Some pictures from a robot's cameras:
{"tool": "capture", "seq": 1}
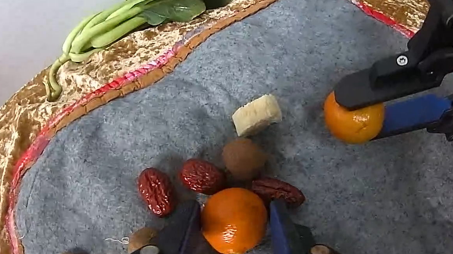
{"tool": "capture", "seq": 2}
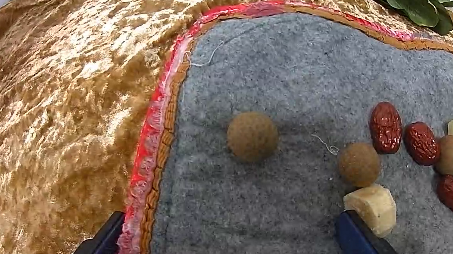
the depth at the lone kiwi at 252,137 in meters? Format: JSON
{"result_m": 0.101}

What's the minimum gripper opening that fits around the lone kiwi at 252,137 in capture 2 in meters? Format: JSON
{"result_m": 0.023}

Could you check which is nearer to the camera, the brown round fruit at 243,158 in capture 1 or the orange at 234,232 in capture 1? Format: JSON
{"result": "orange"}

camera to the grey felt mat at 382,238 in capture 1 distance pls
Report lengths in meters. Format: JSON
{"result_m": 0.106}

